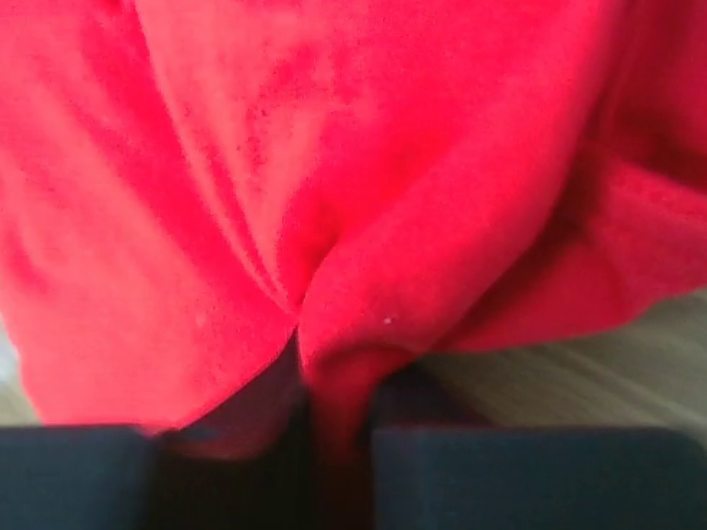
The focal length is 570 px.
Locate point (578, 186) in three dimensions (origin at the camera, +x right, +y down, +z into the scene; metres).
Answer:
(0.037, -0.013, 0.091)

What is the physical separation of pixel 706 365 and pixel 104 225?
149 millimetres

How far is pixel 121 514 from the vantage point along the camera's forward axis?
3.7 centimetres

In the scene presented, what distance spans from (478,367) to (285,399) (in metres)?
0.061

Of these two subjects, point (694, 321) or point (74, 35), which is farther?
point (74, 35)

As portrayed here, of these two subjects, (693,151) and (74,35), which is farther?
(74,35)

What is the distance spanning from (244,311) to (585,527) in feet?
0.372

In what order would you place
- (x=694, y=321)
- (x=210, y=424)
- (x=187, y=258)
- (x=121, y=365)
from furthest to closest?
1. (x=121, y=365)
2. (x=187, y=258)
3. (x=694, y=321)
4. (x=210, y=424)

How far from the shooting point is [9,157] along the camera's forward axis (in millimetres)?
176

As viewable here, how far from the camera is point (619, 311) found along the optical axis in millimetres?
98

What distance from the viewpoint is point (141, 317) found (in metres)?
0.159

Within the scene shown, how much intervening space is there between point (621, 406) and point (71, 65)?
15.8cm

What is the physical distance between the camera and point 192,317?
0.477 feet

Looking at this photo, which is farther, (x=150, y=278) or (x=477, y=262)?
(x=150, y=278)

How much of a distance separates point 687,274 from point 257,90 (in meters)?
0.084

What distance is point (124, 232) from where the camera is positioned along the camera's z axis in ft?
0.505

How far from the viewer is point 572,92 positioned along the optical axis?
82 millimetres

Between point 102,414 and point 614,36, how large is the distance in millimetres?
178

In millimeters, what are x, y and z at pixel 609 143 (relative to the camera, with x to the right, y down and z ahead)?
(41, -20, 89)

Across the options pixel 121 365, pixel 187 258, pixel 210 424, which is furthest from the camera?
pixel 121 365

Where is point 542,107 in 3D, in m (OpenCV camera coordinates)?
(0.028, -0.024, 0.083)

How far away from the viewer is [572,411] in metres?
0.125

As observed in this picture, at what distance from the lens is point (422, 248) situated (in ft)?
0.297
